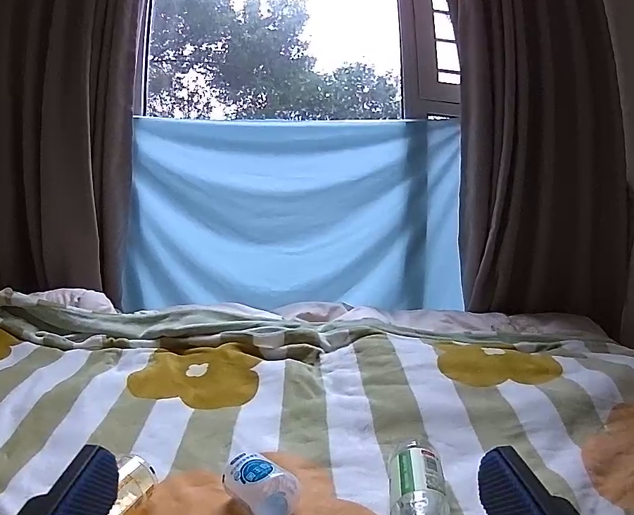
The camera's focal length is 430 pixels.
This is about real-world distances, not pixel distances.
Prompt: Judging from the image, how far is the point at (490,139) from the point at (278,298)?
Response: 31.9 inches

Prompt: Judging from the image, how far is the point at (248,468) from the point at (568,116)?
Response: 51.4 inches

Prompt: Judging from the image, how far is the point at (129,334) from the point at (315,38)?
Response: 42.8 inches

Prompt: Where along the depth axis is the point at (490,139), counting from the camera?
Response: 45.8 inches

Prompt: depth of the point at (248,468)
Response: 16.1 inches

